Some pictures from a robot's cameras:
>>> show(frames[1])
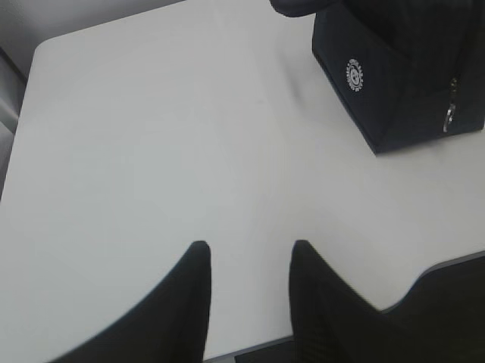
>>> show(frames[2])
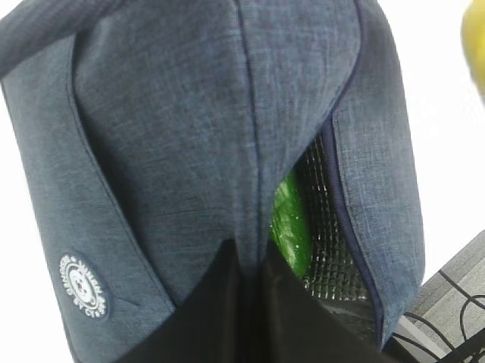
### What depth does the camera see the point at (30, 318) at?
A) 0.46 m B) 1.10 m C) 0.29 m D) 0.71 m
C)

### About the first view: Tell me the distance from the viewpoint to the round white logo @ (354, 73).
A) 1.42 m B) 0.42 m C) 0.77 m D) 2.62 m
B)

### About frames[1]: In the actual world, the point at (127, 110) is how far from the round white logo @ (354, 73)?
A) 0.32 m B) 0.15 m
A)

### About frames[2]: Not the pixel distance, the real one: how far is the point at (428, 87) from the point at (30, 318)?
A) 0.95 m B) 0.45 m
B)

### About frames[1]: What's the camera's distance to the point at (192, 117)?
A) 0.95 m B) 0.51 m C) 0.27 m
B)

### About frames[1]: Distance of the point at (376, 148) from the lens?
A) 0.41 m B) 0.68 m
A)

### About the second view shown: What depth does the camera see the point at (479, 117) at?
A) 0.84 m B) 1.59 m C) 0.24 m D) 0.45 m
D)

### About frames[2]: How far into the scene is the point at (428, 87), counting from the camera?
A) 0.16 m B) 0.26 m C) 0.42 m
C)

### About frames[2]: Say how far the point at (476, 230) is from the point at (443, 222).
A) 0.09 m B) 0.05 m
B)

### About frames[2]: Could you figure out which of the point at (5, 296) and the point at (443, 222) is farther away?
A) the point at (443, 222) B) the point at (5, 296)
A)

